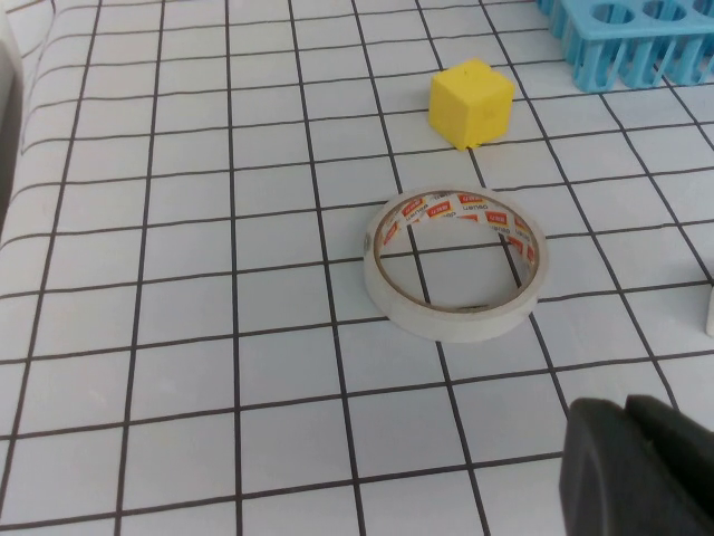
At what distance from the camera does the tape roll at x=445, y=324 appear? 33.1cm.
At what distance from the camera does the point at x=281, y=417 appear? 31.5cm.
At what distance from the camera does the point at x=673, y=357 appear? 33.2cm.
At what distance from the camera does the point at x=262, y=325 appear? 34.9cm.
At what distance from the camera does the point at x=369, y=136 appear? 44.7cm.
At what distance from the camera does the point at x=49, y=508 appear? 28.9cm.
